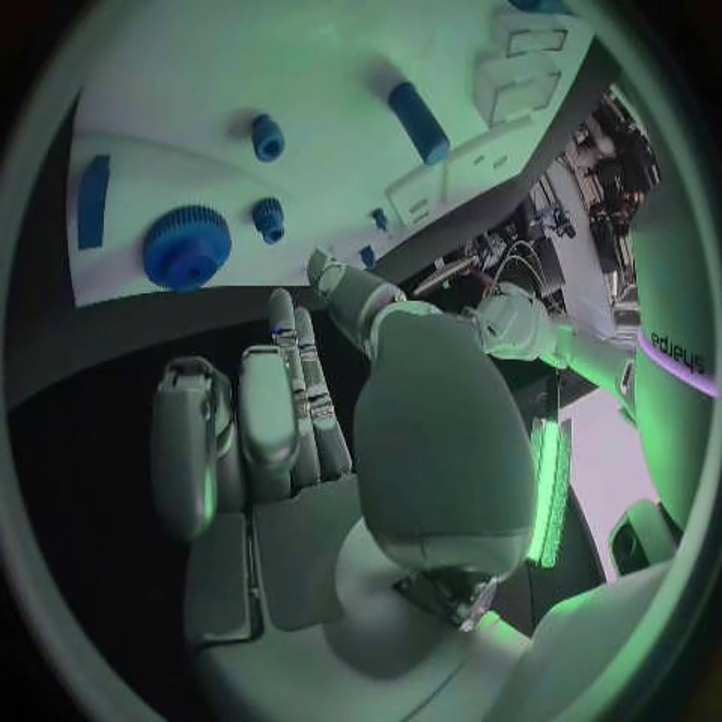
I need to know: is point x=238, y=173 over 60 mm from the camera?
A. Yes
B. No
A
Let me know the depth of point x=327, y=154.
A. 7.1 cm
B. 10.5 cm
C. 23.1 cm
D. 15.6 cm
B
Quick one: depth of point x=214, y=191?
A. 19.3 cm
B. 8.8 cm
B
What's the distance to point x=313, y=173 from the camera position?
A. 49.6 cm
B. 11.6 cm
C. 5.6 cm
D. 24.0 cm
B
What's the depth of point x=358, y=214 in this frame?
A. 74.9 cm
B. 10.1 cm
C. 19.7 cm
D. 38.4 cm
C
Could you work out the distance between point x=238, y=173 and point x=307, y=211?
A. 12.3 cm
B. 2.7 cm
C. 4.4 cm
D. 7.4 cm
D
